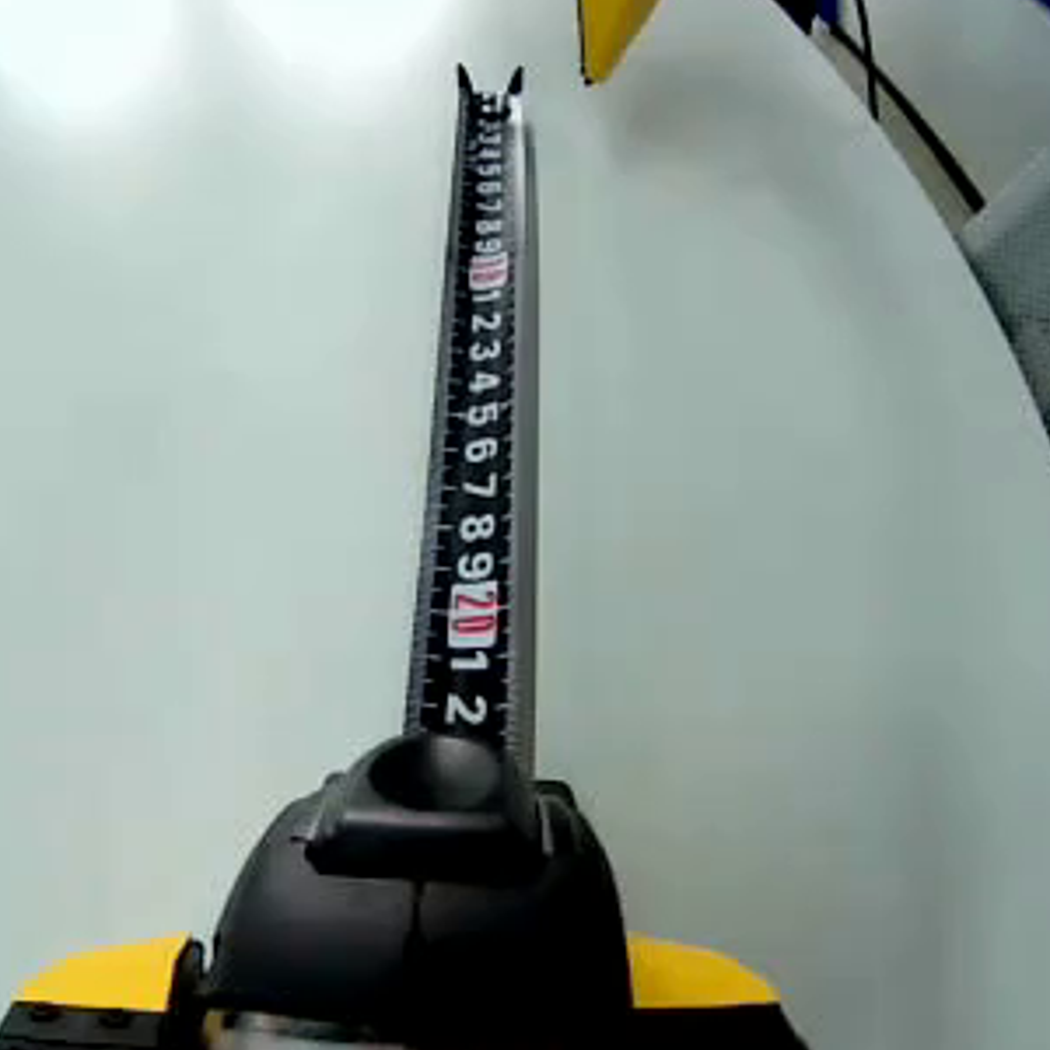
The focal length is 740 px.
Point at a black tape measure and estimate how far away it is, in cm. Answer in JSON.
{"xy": [470, 628], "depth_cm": 15.0}
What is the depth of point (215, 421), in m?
0.178
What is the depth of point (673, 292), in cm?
19.4
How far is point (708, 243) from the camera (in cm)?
20.4
